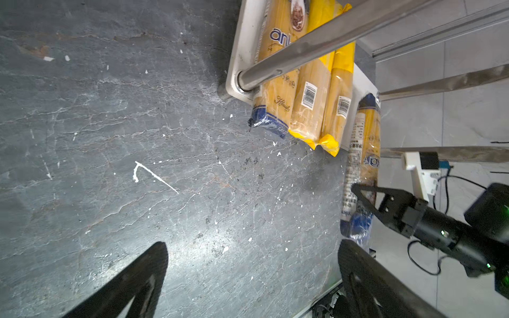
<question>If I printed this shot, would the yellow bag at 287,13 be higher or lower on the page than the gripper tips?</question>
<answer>Higher</answer>
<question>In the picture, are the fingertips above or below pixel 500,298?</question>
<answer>Above</answer>
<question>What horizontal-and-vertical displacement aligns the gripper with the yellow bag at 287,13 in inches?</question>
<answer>Right: 2.0 inches, up: 5.4 inches</answer>
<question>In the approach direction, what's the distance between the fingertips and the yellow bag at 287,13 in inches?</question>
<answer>9.6 inches</answer>
